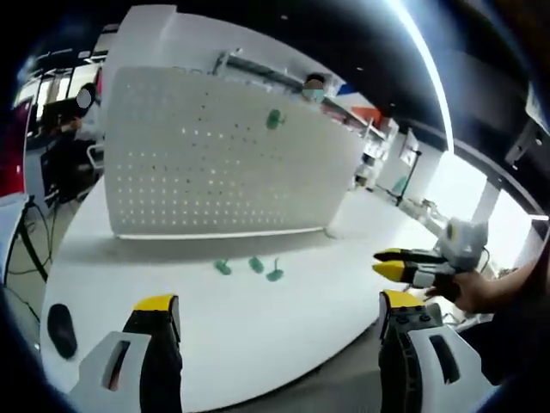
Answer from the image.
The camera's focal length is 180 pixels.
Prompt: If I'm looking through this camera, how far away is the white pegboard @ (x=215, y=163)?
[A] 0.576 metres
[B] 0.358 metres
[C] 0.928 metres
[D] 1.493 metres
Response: [B]

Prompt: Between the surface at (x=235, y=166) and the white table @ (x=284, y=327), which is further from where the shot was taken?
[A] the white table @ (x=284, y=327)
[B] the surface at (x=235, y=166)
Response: [B]

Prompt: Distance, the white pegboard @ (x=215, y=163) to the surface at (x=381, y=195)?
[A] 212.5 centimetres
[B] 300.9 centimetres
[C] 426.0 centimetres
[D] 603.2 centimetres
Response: [A]

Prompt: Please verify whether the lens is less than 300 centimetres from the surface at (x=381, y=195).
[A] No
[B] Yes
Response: [B]

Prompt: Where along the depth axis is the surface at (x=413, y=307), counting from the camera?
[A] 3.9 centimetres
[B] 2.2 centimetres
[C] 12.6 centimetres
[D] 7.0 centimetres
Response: [D]

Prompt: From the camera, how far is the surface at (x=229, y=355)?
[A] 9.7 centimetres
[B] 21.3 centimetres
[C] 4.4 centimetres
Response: [B]

